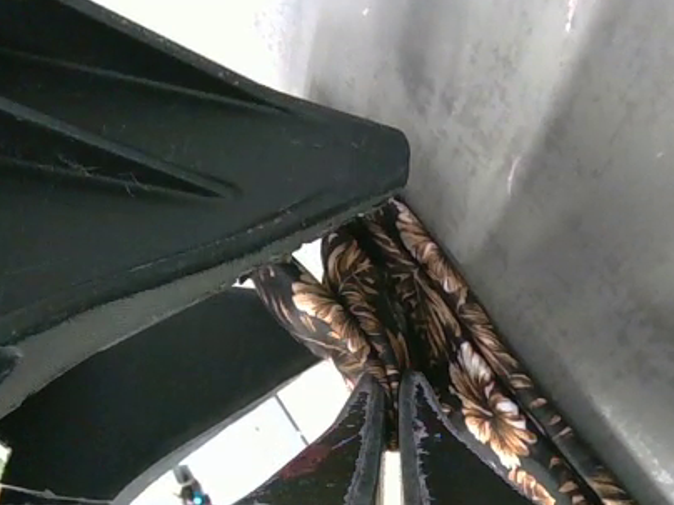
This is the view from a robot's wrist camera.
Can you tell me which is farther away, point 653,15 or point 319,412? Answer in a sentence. Point 319,412 is more distant.
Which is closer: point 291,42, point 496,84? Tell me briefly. Point 496,84, it seems.
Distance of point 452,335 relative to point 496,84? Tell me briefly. approx 0.053 m
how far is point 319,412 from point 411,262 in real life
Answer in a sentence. It comes to 0.146 m.
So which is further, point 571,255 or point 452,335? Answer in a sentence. Point 452,335 sits farther back.
